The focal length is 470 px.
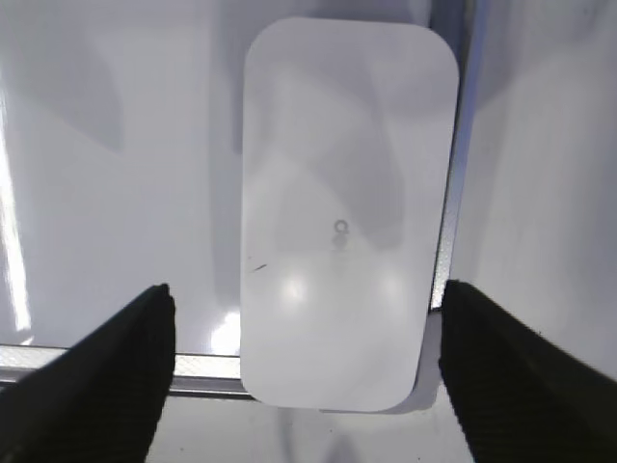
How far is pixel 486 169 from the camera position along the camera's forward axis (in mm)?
182

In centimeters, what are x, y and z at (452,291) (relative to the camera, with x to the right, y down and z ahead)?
(3.3, 1.8, 11.1)

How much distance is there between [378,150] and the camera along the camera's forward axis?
0.140 meters

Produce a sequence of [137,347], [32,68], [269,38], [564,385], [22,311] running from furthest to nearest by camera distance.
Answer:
1. [22,311]
2. [32,68]
3. [269,38]
4. [137,347]
5. [564,385]

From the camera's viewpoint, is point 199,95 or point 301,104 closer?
point 301,104

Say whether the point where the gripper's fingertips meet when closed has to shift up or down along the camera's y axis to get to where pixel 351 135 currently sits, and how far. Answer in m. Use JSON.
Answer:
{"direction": "up", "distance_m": 0.049}

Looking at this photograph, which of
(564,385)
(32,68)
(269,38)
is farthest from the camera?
(32,68)

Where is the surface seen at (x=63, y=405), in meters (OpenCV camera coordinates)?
(-0.036, 0.028, 0.070)

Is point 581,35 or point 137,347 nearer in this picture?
point 137,347

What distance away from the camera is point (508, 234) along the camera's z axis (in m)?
0.190

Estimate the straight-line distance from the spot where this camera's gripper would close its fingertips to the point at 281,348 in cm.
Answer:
4.6

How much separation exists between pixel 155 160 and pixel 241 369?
0.082m

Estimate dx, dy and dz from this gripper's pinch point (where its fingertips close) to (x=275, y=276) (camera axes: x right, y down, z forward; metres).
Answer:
(-0.010, -0.005, 0.030)

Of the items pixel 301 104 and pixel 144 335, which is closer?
pixel 144 335

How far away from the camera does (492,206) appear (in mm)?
187

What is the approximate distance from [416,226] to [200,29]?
0.322ft

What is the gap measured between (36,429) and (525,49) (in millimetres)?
177

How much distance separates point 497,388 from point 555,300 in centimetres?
12.9

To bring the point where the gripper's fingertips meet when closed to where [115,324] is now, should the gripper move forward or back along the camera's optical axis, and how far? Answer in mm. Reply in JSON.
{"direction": "back", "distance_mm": 26}

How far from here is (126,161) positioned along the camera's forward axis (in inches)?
6.94

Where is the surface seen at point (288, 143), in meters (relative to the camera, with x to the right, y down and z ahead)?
(-0.007, -0.021, 0.140)

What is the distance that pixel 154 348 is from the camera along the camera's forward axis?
0.341 ft

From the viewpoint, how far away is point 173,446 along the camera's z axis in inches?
8.86

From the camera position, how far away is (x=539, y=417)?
74 mm

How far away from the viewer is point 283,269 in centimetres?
15.0

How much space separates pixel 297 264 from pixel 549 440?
9.0 cm

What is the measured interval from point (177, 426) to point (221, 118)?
0.478 ft
